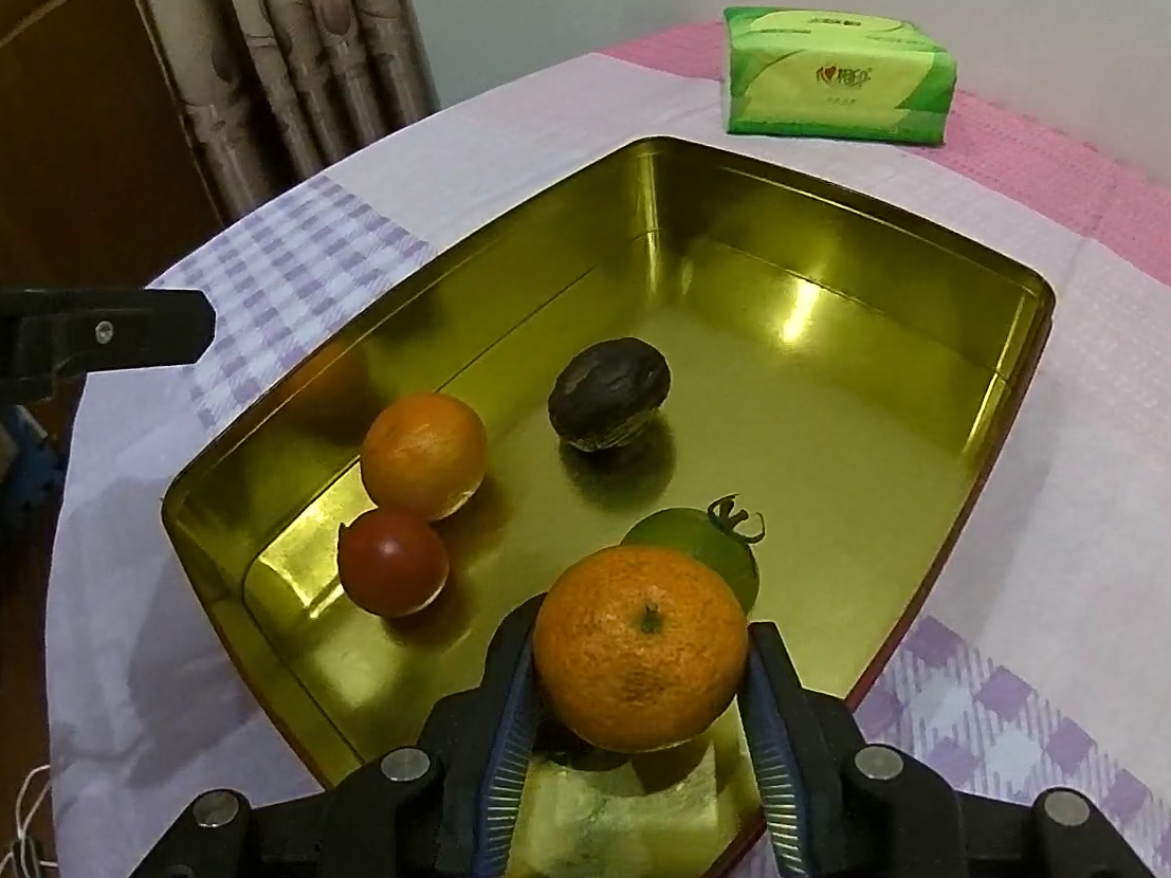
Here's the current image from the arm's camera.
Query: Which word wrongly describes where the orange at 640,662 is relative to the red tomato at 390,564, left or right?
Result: left
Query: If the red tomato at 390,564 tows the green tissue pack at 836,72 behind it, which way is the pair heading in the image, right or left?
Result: left
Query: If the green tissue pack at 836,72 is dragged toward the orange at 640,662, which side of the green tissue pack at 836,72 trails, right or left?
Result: right
